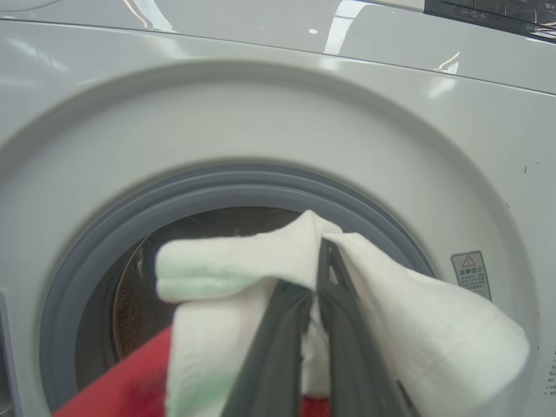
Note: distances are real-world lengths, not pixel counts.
(1) Let me check the distance from the spot at (x=526, y=131) to the spot at (x=296, y=194).
Solution: About 16.7 centimetres.
(2) How far away from the viewer does the spot at (x=167, y=180) sit?
Solution: About 18.9 centimetres.
(3) Give me the direct distance from the spot at (x=167, y=180) to the spot at (x=432, y=19).
Solution: About 19.8 centimetres.
(4) distance the spot at (x=212, y=204) and the spot at (x=192, y=145)
Solution: About 3.9 centimetres.
